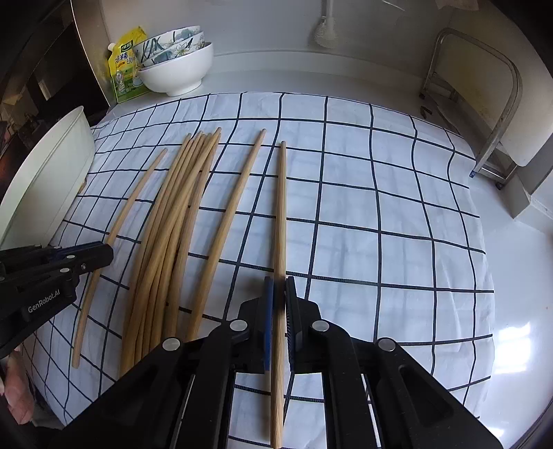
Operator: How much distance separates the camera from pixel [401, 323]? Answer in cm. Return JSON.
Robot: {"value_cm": 11.2}
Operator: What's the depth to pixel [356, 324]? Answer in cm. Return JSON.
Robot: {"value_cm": 11.6}
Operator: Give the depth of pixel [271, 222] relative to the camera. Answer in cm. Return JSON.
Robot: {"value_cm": 15.2}
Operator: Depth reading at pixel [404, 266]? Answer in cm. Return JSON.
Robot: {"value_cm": 13.0}
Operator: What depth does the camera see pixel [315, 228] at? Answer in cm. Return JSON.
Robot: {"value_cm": 14.8}
